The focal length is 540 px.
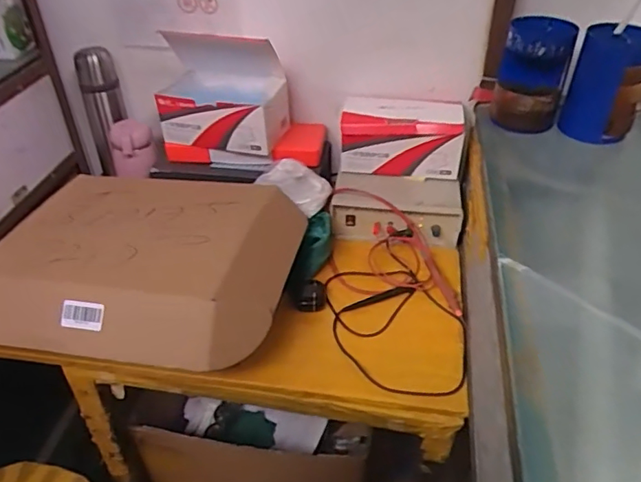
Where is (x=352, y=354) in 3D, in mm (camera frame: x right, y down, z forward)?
(41, 143, 679)

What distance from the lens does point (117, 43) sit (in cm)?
90.3

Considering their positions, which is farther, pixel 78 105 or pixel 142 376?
pixel 78 105

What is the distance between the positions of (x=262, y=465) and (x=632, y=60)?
77.0 cm

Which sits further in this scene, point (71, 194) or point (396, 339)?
point (71, 194)

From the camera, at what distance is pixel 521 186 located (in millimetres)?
851

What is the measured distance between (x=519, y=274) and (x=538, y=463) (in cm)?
20.8

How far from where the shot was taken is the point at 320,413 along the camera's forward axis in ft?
2.169

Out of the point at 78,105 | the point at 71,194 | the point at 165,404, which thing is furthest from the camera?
the point at 165,404

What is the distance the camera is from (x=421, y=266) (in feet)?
2.575

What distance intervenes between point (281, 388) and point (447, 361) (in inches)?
8.15

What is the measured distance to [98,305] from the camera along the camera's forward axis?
0.603m

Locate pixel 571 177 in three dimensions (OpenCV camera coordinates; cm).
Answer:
(38.1, -9.5, 81.2)

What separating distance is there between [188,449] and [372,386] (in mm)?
365

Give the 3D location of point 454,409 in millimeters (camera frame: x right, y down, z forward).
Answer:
(155, 194, 618)

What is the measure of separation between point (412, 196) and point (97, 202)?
18.97 inches

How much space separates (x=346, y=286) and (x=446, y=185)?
0.238 meters

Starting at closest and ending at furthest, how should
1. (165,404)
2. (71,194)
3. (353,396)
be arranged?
(353,396) < (71,194) < (165,404)

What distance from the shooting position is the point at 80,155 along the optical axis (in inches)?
39.11

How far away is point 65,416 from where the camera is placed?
0.971 meters

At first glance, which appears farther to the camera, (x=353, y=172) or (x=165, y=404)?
(x=165, y=404)

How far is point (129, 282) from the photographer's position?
1.999ft

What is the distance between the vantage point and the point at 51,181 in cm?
93.3
